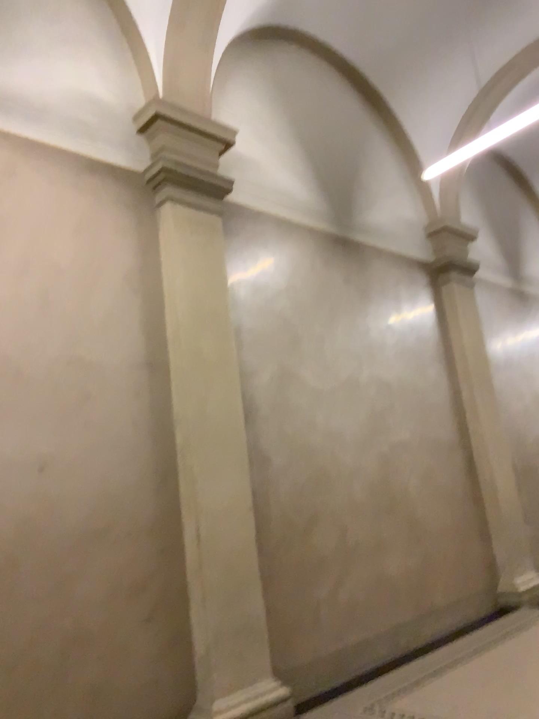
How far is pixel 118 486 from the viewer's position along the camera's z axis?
13.3 ft

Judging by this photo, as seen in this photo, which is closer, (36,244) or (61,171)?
(36,244)

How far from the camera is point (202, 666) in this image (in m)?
4.01

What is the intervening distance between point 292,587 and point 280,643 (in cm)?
42

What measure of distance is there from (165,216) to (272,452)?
2119 mm

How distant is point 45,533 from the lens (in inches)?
143

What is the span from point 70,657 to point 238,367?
7.59 ft

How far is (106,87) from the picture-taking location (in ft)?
16.4

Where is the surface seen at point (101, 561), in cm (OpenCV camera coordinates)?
(-107, 135, 383)

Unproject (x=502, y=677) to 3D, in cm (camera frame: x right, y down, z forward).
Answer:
(166, 231, 424)

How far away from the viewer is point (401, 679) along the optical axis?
457 cm

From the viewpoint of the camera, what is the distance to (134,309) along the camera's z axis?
452 centimetres

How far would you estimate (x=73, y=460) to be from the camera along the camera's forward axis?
387cm

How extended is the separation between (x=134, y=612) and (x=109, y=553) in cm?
42

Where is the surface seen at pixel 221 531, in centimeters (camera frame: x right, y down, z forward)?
(-34, 130, 432)

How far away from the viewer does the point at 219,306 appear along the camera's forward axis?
15.8 ft

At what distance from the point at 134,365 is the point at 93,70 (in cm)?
252

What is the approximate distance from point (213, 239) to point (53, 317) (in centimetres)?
151

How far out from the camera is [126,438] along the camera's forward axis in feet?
13.7
